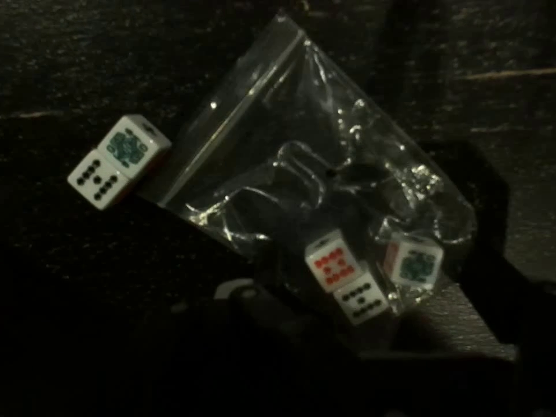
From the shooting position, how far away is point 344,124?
0.500 feet

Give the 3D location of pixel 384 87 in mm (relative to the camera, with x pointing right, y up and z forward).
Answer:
(39, 44, 153)

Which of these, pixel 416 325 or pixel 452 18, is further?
pixel 416 325

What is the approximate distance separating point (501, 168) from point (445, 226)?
30 millimetres

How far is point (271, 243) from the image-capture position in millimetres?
161

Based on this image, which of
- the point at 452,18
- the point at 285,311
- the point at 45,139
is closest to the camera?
the point at 285,311

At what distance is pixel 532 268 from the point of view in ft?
0.537

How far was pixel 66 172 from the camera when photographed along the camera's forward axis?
0.169 m

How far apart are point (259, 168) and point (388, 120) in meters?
0.051

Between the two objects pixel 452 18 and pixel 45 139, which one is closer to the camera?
pixel 452 18

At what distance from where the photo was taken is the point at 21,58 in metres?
0.162

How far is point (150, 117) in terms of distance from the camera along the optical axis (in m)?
0.162

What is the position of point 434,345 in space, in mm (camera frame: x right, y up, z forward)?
(66, -58, 177)

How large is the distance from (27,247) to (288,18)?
13.7cm

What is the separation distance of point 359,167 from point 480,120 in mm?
47

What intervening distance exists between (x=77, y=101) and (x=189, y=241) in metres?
0.067

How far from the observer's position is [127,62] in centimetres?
15.9

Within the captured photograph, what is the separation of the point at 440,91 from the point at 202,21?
89mm

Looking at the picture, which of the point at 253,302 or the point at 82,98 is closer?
the point at 253,302

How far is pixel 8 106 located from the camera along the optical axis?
166 mm

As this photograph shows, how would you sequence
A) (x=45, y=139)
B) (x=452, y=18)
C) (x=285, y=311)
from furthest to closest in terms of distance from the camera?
(x=45, y=139) → (x=452, y=18) → (x=285, y=311)

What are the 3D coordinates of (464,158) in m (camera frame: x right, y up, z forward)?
(0.070, 0.019, 0.156)

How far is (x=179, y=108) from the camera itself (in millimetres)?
160
